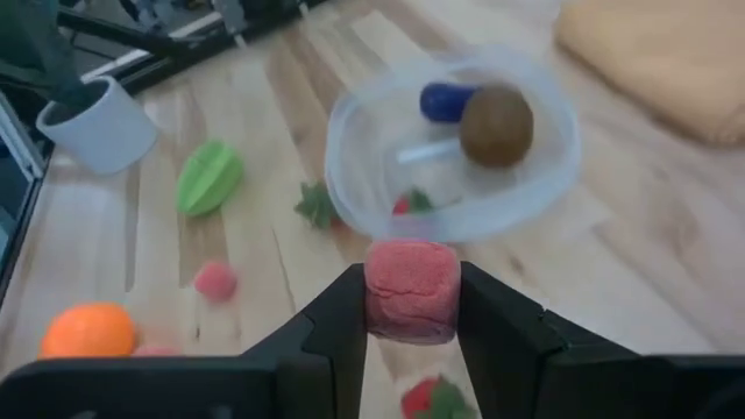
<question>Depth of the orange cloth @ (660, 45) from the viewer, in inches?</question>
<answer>11.5 in</answer>
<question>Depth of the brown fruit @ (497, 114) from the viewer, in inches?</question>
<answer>10.2 in</answer>
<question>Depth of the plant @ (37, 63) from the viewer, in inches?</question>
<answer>14.3 in</answer>
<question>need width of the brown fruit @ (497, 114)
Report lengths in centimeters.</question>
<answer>4.9 cm</answer>
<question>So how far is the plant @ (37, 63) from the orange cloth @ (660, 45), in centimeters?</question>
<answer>55.4 cm</answer>
